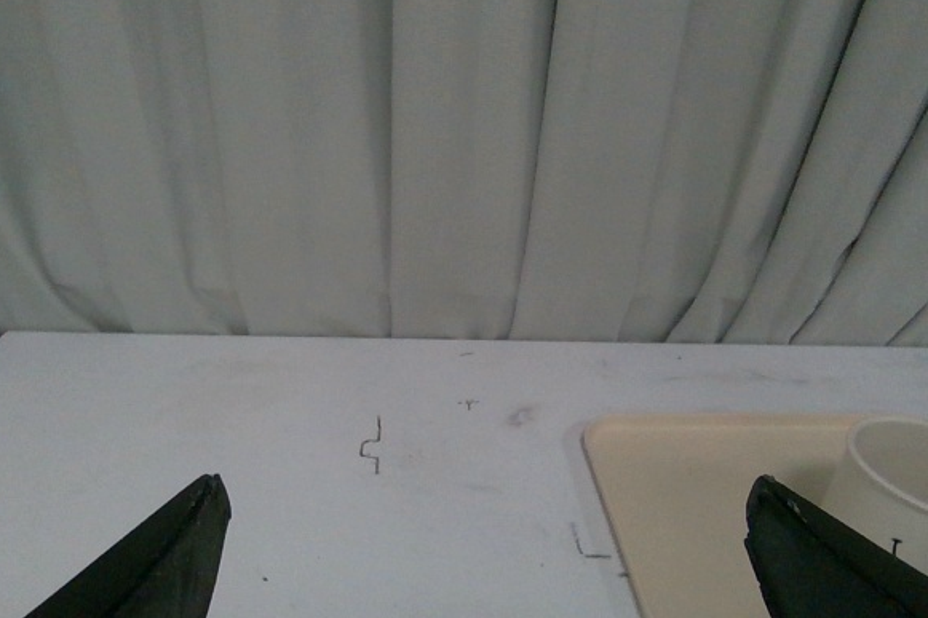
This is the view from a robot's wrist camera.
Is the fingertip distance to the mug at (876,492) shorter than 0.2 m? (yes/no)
no
